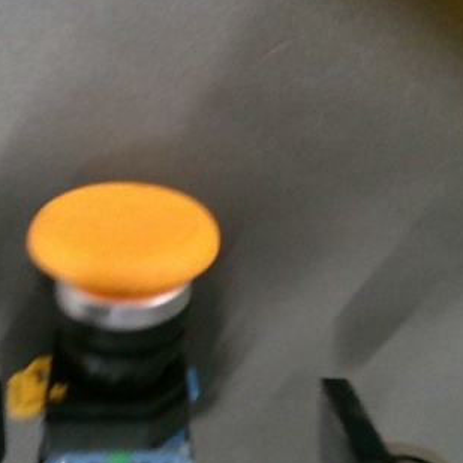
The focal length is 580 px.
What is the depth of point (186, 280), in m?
0.121
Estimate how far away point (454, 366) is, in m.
0.173
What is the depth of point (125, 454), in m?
0.134
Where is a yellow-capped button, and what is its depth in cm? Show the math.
Location: (122, 240)
Edges: (27, 240), (219, 240)
Size in the image = 219 - 27 = 192 px
Physical size ≈ 4.0 cm
Depth = focal length · physical size / size in the image = 580 · 4.0 / 192 = 12.1 cm
